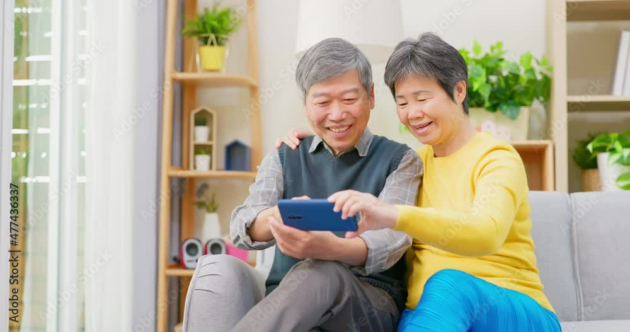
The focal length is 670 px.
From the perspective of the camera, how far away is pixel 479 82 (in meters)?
2.65

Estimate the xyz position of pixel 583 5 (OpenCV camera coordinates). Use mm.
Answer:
(1081, -648, 2705)

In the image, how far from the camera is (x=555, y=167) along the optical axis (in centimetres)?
267

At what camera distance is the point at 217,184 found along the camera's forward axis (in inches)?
125

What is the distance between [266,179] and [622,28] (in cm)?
209

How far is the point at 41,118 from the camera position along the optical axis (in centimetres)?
204

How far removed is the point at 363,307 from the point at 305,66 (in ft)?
1.88

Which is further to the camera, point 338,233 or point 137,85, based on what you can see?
point 137,85

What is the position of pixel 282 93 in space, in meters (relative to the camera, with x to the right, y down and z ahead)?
(-0.15, -0.34, 3.15)

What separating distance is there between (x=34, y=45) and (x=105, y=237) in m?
0.77

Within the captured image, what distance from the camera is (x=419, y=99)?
1.47m

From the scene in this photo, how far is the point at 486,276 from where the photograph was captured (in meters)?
1.41

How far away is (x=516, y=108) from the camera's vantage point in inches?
106

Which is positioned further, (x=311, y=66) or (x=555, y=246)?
(x=555, y=246)

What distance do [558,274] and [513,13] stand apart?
1.51 meters

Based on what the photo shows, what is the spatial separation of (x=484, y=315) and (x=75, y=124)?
1.53 m

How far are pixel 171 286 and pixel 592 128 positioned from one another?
2023mm

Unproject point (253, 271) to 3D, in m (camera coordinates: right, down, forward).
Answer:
(-0.15, 0.26, 1.63)

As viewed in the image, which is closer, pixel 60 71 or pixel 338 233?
pixel 338 233

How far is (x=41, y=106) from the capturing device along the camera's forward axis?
2.04 metres

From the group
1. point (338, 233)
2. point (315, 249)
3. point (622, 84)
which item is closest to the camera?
point (315, 249)

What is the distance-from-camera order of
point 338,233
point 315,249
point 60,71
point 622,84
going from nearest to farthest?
1. point 315,249
2. point 338,233
3. point 60,71
4. point 622,84

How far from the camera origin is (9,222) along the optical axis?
1864 millimetres
